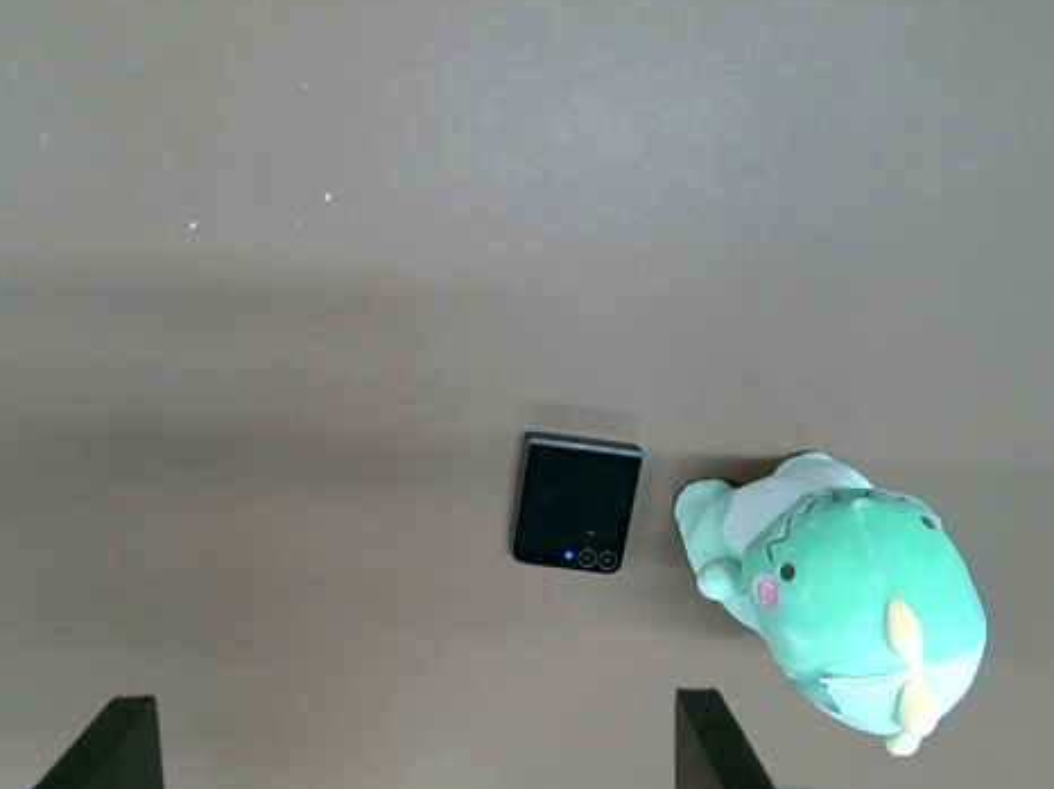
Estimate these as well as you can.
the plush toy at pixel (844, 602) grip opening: 0.098 m.
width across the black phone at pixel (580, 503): 0.072 m.
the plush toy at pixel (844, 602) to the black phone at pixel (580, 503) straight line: 0.189 m.
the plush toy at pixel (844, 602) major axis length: 0.152 m.
